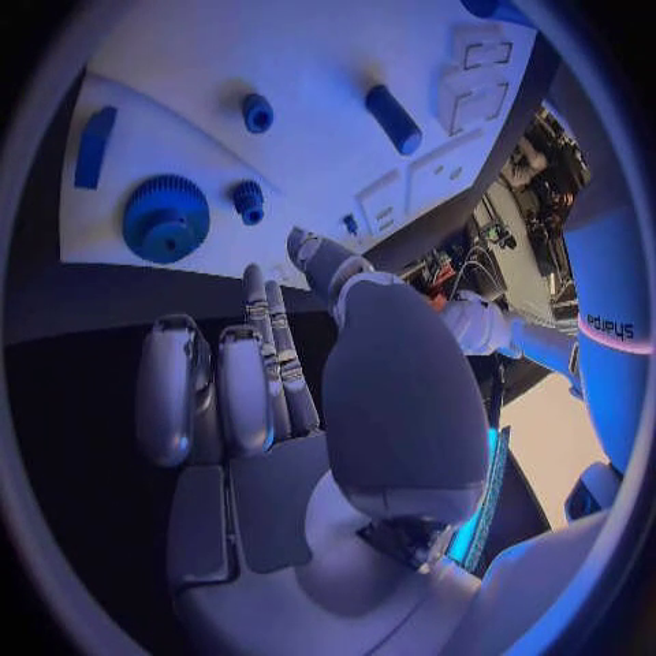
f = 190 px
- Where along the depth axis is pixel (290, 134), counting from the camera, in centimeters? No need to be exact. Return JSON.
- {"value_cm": 9}
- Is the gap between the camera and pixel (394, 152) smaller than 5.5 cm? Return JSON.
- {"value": false}
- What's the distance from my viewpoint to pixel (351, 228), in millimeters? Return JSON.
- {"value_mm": 217}
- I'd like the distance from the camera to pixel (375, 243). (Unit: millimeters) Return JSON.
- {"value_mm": 331}
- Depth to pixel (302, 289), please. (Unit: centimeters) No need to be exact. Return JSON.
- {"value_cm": 37}
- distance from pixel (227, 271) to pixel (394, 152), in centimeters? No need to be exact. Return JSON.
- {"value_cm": 20}
